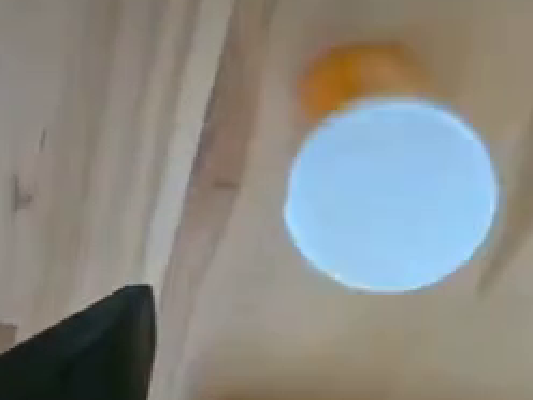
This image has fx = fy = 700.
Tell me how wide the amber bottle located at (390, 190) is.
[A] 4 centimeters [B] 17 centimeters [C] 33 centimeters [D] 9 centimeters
A
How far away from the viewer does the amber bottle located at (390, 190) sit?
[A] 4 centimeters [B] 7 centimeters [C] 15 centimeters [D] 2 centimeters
C
